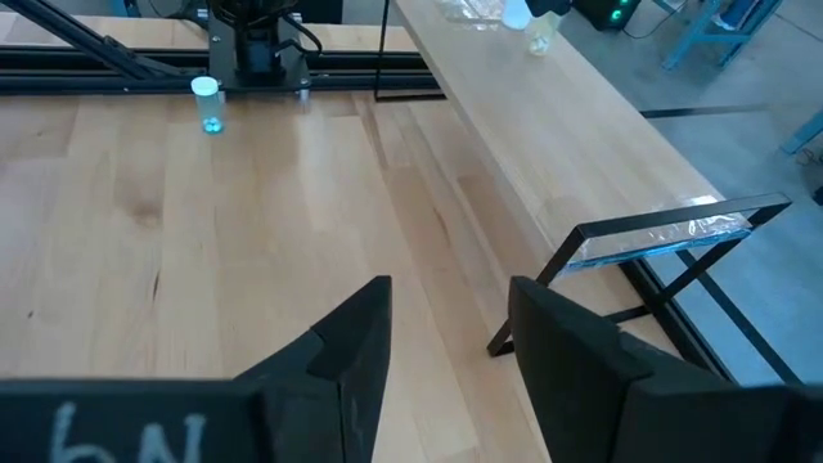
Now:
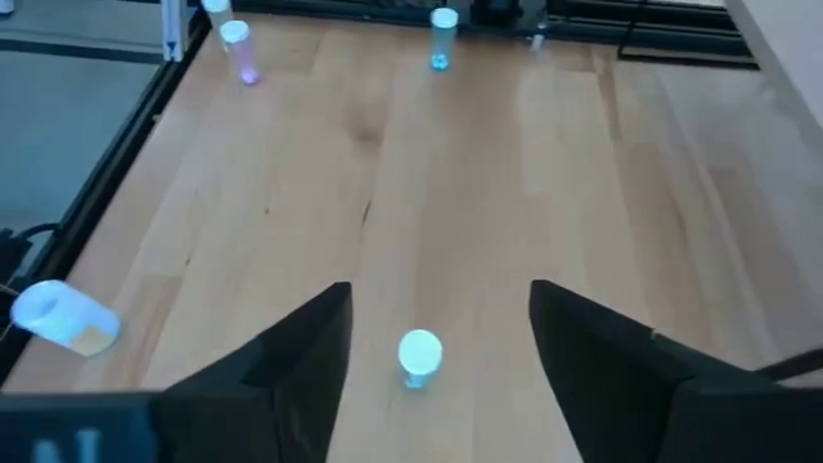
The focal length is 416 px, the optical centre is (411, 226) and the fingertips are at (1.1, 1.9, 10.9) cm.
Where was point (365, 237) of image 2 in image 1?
[158, 309]
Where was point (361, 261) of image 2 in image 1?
[158, 334]
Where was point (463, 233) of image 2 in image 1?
[262, 281]
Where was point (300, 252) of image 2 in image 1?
[80, 347]
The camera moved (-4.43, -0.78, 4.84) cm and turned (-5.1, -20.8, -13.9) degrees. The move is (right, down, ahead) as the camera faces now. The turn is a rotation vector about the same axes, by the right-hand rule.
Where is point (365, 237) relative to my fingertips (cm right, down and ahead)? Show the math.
Match in image 1: (158, 309)
Lens distortion: small, but the parallax is too slight for a reliable depth
Depth by eye ≈ 36.4 cm
Right of the camera = (x - centre x) · depth / focal length = (365 - 411) · 36.4 / 416 = -4.0 cm
Down from the camera = (y - centre y) · depth / focal length = (237 - 226) · 36.4 / 416 = 1.0 cm
From the fingertips = (right, down, depth) - fingertips = (-4.0, 1.0, 36.4) - (1.1, 1.9, 10.9) = (-5.1, -0.9, 25.5) cm
Between the fingers? no
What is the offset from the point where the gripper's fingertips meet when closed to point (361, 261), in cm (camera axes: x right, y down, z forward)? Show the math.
Match in image 1: (158, 334)
Lens distortion: small, but the parallax is too slight for a reliable depth
Depth by eye ≈ 35.1 cm
Right of the camera = (x - centre x) · depth / focal length = (361 - 411) · 35.1 / 416 = -4.2 cm
Down from the camera = (y - centre y) · depth / focal length = (261 - 226) · 35.1 / 416 = 3.0 cm
From the fingertips = (right, down, depth) - fingertips = (-4.2, 3.0, 35.1) - (1.1, 1.9, 10.9) = (-5.3, 1.1, 24.2) cm
Between the fingers? no
